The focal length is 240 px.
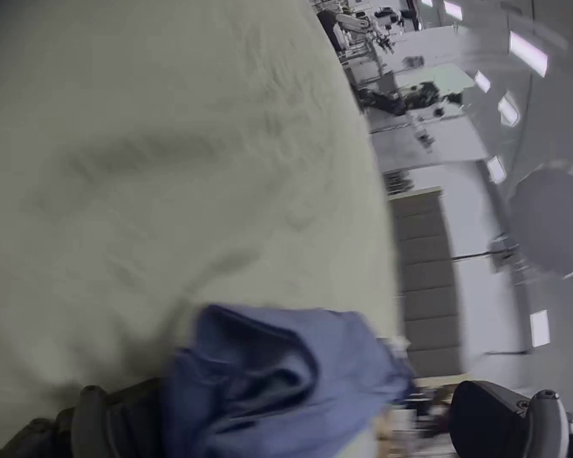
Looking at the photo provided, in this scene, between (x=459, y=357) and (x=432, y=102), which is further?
(x=432, y=102)

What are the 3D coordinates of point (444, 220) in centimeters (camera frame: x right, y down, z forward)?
(93.5, -8.1, 124.1)

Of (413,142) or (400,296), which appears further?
(413,142)

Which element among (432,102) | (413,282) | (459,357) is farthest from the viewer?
(432,102)

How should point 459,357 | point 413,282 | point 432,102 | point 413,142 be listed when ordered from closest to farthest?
point 459,357 < point 413,282 < point 432,102 < point 413,142

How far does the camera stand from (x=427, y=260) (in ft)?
3.899

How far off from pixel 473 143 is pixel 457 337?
282.9 cm

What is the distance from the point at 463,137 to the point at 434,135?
433 millimetres

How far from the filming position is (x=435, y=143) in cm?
278.6

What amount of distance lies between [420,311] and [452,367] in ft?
1.160

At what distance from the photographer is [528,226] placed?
111.4cm

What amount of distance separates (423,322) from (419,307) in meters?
0.086

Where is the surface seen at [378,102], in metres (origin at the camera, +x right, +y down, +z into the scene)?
(0.966, -1.473, 2.400)

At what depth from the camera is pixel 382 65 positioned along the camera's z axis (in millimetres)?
3030

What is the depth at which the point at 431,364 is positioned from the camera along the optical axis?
0.931 meters

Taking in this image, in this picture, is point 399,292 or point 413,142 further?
point 413,142

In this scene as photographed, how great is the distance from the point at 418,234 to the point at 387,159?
2106mm

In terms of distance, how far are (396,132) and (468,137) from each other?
106.5 cm

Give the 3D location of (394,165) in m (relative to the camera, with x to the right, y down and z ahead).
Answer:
(1.391, -0.882, 2.931)

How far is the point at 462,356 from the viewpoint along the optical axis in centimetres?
87.4

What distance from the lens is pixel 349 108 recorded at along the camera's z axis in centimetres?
64.9

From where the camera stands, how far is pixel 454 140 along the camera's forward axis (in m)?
2.636

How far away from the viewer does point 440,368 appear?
89.7 centimetres
